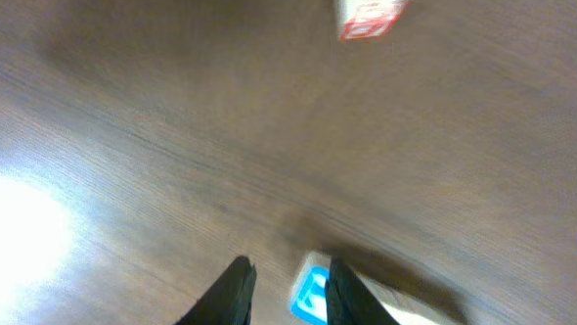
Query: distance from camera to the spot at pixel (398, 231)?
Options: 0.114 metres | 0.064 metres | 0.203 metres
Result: 0.203 metres
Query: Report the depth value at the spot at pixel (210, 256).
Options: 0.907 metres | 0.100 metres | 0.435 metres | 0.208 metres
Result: 0.208 metres
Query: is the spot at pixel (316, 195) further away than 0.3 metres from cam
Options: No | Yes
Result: No
